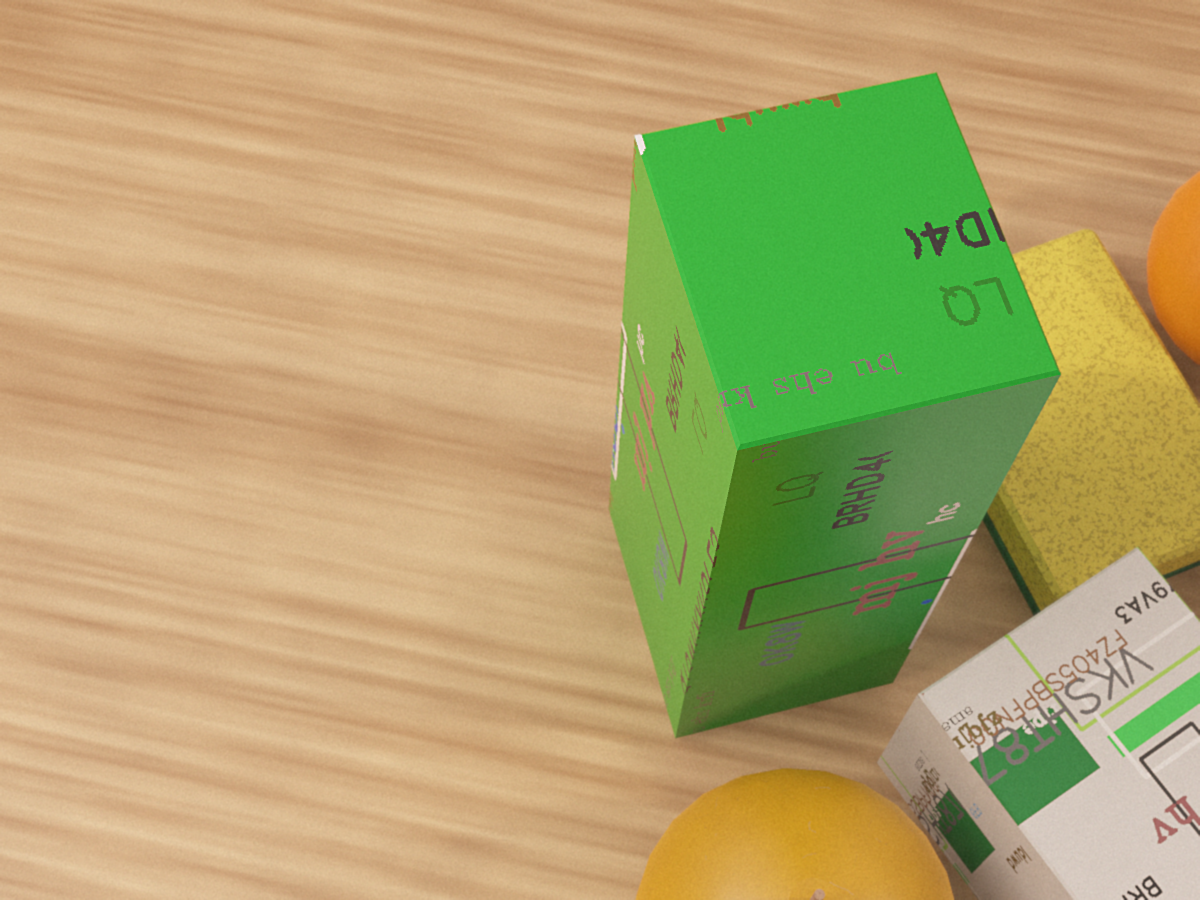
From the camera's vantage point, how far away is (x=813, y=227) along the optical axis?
14.92 inches

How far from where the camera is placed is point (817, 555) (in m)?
0.43

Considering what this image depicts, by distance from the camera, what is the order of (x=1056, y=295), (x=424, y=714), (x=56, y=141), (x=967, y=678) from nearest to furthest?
(x=967, y=678), (x=424, y=714), (x=1056, y=295), (x=56, y=141)

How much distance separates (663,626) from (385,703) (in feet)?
0.29

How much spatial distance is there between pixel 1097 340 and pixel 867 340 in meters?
0.23

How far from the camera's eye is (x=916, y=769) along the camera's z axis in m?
0.51

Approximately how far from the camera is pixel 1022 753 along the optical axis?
1.549ft

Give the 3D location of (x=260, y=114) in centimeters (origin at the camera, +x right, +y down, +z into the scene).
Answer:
(-11.5, -11.3, 62.9)

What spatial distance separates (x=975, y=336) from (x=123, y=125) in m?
0.36

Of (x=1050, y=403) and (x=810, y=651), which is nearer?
(x=810, y=651)

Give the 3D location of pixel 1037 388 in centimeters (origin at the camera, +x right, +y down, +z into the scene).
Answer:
(8.7, -1.2, 37.1)

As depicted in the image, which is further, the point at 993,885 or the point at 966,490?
the point at 993,885

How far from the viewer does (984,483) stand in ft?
1.35

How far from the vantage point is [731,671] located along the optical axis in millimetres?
494

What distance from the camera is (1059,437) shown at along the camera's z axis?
21.95 inches

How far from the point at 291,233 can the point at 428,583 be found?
0.13 m

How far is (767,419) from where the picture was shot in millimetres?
361
